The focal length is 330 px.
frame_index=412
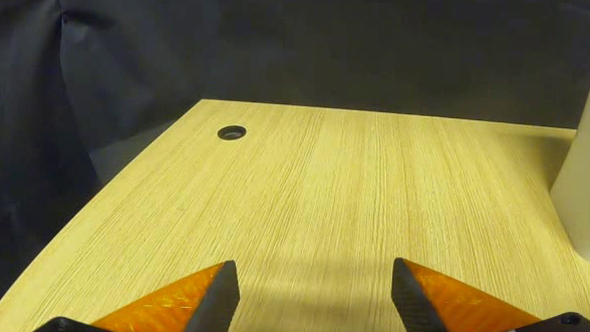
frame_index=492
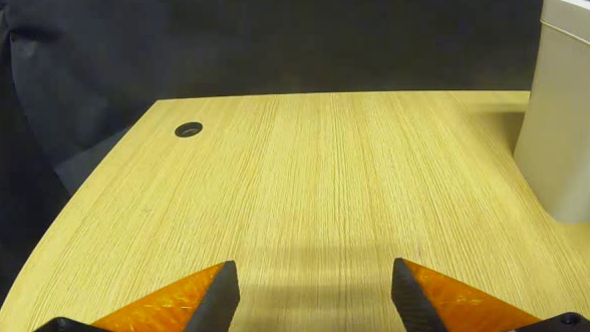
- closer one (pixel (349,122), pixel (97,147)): Pixel (349,122).
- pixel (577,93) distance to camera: 237 mm.
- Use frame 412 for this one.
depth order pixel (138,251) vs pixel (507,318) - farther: Pixel (138,251).
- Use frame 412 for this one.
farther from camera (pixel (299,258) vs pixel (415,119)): Pixel (415,119).
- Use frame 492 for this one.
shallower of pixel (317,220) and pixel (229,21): Pixel (317,220).
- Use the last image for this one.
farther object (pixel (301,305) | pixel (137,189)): Pixel (137,189).
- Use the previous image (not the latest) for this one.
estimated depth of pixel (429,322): 92 mm.
